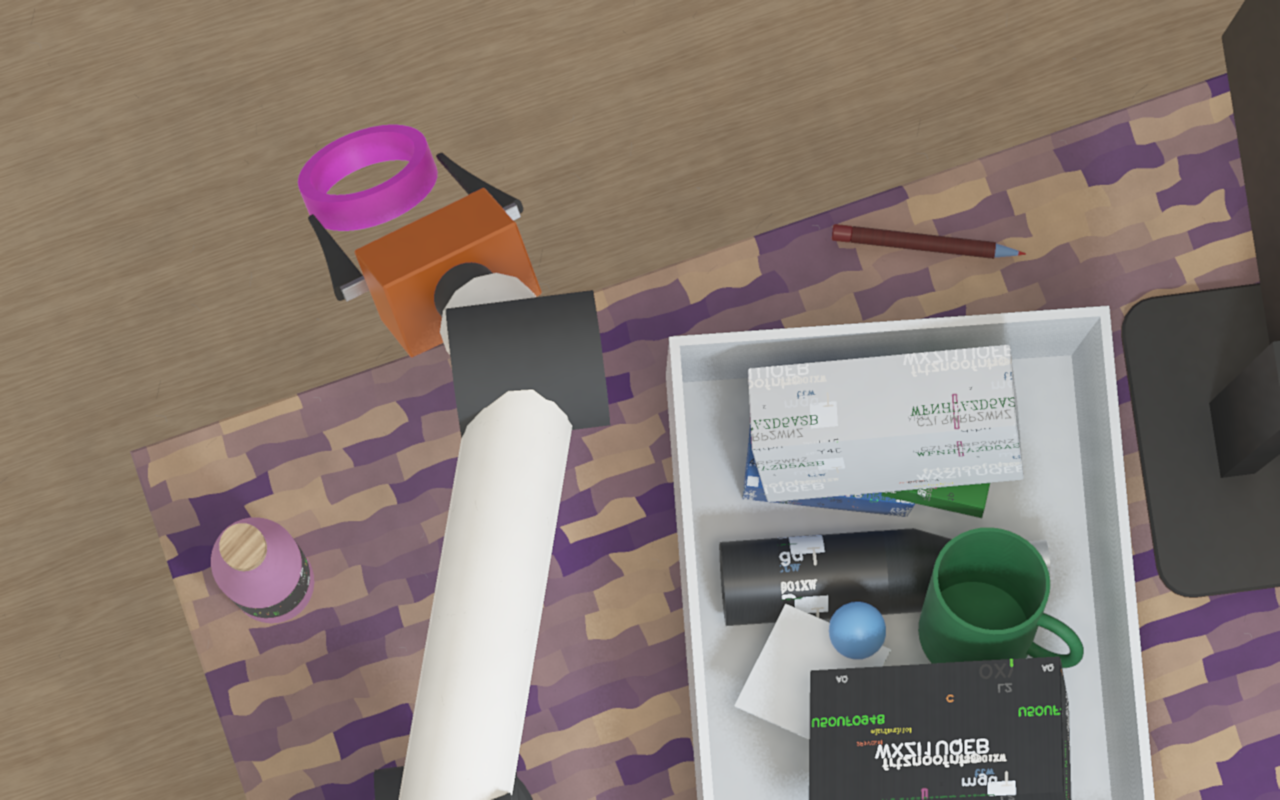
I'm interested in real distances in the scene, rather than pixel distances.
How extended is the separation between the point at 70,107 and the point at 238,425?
1011 mm

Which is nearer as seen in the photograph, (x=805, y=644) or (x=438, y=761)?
(x=438, y=761)

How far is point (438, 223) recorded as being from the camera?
8.305 ft

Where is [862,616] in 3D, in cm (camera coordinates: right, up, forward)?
(15.3, -14.9, 265.2)

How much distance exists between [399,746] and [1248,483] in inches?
25.07

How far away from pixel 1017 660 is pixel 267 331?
127.1 cm

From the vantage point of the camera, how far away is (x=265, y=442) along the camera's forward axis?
2.778m

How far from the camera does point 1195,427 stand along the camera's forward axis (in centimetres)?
277.4

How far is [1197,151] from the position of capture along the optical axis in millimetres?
2815

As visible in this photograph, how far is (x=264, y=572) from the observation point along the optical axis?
258.4 centimetres

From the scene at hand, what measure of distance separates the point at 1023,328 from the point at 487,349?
1.488ft

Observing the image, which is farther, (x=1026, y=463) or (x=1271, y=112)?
(x=1026, y=463)

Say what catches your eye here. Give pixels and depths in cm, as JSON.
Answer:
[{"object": "marker", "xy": [921, 242], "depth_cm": 279.1}, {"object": "ball", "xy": [857, 630], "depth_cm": 264.9}]

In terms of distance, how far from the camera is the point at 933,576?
262.2 centimetres

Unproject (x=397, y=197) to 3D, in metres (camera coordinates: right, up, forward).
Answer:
(-0.166, 0.138, 2.632)

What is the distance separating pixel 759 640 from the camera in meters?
2.756

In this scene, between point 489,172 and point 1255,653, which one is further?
point 489,172

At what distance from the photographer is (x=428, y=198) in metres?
3.699
